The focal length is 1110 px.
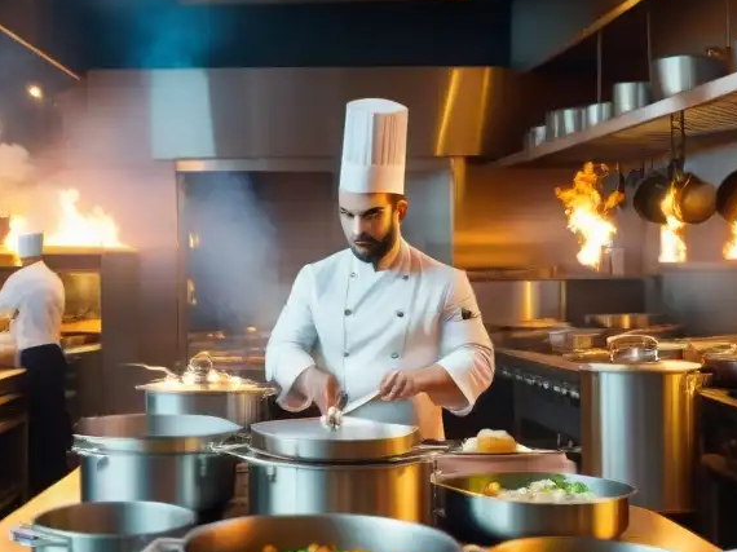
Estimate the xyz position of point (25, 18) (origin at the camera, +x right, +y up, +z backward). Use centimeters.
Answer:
(-169, 127, -540)

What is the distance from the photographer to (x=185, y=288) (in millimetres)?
6723

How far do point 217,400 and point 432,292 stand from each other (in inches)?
32.5

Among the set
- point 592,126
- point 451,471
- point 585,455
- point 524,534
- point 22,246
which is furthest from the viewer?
point 22,246

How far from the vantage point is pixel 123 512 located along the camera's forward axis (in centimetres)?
155

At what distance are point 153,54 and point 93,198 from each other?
3.23 ft

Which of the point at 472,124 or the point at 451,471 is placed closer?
the point at 451,471

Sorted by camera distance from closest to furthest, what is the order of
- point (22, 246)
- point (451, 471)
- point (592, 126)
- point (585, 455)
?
point (451, 471) < point (585, 455) < point (592, 126) < point (22, 246)

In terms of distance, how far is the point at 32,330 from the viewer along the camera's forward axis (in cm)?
575

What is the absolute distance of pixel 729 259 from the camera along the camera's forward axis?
195 inches

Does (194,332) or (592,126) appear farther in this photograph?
(194,332)

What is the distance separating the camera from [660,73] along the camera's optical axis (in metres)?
4.23

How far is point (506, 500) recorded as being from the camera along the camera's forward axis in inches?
66.4

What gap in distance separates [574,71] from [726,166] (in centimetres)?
184

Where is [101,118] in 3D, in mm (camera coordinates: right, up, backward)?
(-1620, 957, -6671)

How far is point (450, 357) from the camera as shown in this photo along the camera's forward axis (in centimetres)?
290

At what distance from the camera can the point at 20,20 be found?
5314mm

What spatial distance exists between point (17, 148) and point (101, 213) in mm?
636

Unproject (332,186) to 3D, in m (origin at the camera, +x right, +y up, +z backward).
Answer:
(-0.22, 0.55, -6.88)

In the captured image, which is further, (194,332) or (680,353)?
(194,332)

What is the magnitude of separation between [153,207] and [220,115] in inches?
27.5

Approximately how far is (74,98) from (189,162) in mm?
798

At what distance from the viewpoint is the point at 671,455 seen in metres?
3.85
